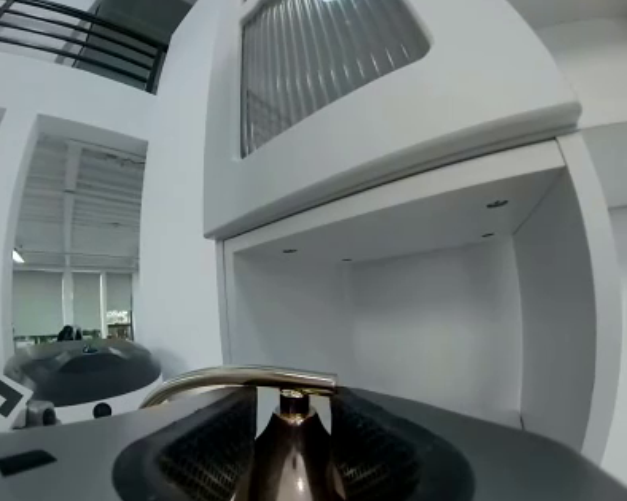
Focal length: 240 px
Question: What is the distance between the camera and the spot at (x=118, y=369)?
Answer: 51.2 cm

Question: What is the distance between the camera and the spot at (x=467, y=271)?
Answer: 30.7 cm

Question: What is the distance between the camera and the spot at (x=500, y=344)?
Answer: 26.7 cm

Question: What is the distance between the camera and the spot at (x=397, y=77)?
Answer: 12.7 cm

